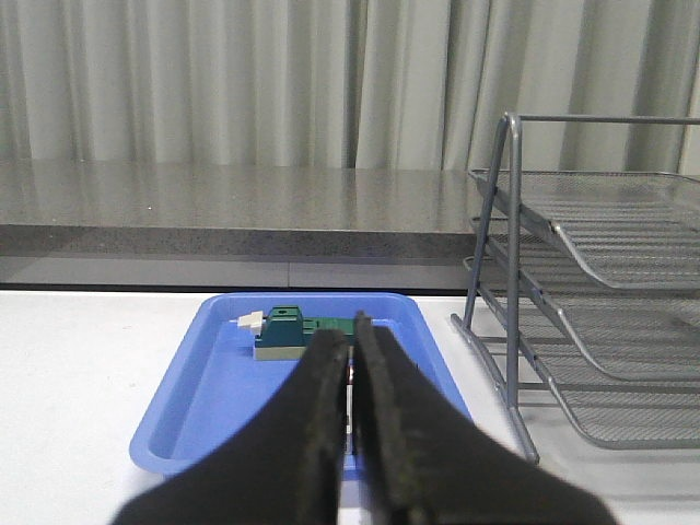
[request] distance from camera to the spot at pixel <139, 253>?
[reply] 73.6 cm
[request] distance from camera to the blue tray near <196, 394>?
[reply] 50.3 cm
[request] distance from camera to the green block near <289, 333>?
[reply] 56.7 cm
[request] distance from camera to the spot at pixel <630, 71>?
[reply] 123.9 cm
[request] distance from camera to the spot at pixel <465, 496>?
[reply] 6.0 cm
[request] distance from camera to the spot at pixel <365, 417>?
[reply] 9.7 cm
